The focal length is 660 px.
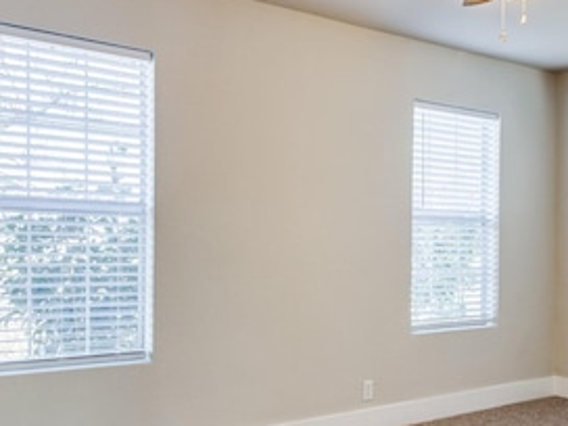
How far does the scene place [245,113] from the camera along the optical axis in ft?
12.3

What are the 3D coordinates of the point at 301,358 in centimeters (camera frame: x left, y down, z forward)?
(-11, 87, 387)

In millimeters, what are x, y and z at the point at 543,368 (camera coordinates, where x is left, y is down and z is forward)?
(-2048, 1226, 4938)

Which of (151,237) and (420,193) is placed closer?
(151,237)

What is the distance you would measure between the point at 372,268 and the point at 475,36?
1661 millimetres

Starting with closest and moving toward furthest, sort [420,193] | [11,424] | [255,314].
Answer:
[11,424], [255,314], [420,193]

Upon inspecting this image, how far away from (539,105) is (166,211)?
3.13 meters

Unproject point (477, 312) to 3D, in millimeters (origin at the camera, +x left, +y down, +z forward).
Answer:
(-1416, 728, 4658)

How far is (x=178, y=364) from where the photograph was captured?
11.4 ft

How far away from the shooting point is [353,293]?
13.4ft

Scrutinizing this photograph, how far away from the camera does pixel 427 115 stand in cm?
449

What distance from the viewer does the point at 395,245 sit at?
4261 mm

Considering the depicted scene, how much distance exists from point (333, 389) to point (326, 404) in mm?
95

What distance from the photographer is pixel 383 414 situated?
412cm

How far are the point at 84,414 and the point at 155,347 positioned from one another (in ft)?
1.49

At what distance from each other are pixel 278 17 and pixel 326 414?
2.36 m

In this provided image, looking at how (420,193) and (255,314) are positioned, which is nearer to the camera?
(255,314)

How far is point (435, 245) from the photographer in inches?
176

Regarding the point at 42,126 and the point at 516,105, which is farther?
the point at 516,105

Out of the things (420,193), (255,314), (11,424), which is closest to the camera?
(11,424)

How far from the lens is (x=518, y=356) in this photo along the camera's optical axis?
4800 mm

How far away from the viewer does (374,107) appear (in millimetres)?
4215

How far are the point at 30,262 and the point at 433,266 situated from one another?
2.55 m
